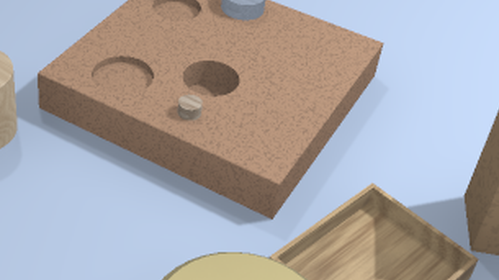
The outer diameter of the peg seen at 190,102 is 13 millimetres.
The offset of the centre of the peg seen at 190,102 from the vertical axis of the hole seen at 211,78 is 35 millimetres.
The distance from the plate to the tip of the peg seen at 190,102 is 8 millimetres.
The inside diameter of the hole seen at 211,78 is 33 millimetres.
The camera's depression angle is 42 deg.
